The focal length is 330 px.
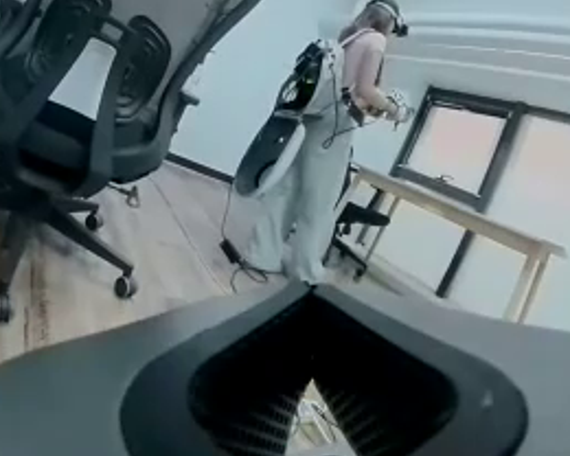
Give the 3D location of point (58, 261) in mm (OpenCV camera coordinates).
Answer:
(-677, 137, 939)

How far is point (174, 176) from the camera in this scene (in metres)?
2.556

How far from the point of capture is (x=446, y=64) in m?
2.416

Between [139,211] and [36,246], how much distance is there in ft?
2.293

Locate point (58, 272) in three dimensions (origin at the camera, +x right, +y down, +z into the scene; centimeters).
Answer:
(-64.6, 16.2, 89.9)

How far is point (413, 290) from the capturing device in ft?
8.053

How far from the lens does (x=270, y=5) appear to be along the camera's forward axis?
2602 mm

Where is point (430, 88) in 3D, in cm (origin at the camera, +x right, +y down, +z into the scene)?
(142.5, -129.2, 280.6)

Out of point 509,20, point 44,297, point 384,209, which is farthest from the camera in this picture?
point 384,209

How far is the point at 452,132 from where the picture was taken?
2.619m

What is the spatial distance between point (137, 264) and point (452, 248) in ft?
7.467

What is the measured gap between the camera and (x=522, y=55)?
5.811 ft

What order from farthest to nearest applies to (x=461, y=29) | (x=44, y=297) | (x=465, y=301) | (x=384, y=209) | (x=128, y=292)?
(x=384, y=209) > (x=465, y=301) > (x=461, y=29) > (x=128, y=292) > (x=44, y=297)

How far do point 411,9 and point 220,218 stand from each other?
272.7 centimetres

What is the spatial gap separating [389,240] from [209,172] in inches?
69.63

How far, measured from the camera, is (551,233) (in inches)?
77.63

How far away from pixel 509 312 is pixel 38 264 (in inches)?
73.26

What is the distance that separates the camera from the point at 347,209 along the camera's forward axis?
2402mm

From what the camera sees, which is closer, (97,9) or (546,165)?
(97,9)

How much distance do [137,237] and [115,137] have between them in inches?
29.16

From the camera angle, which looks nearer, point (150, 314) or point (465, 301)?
point (150, 314)

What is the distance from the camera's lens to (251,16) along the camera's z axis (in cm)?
255.7

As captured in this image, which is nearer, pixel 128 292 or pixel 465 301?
pixel 128 292
